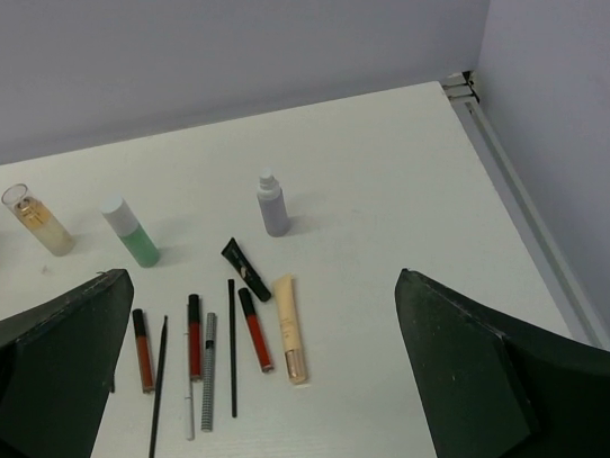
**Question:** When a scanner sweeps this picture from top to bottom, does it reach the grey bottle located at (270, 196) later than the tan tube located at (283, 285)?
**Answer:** no

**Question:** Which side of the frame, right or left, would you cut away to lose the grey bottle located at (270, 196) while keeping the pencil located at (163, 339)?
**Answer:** right

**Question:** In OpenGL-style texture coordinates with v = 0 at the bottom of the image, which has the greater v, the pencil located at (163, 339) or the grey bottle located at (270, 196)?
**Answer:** the grey bottle

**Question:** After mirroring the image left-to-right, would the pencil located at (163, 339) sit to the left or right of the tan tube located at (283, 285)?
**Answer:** right

